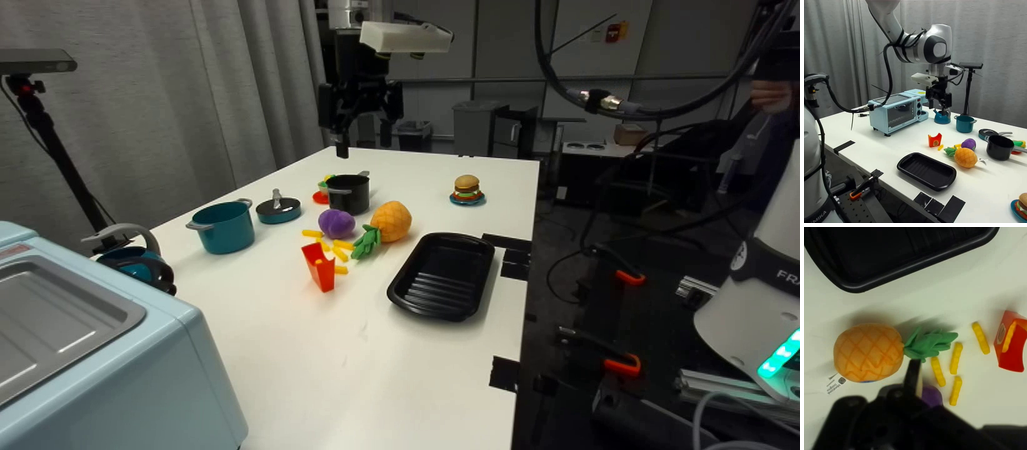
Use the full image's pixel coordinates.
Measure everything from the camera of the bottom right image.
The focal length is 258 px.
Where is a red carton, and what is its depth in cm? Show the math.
Pixel: (1016, 354)
Opposite edges: (1003, 368), (1022, 317)
Size in pixels = sqrt((1022 - 1003)**2 + (368 - 317)**2) = 54 px
Physical size ~ 7.6 cm
Distance = focal length * physical size / size in pixels = 258 * 7.6 / 54 = 36.3 cm
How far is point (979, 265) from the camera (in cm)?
37.5
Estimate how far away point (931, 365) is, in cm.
42.2
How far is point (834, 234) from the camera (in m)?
0.345
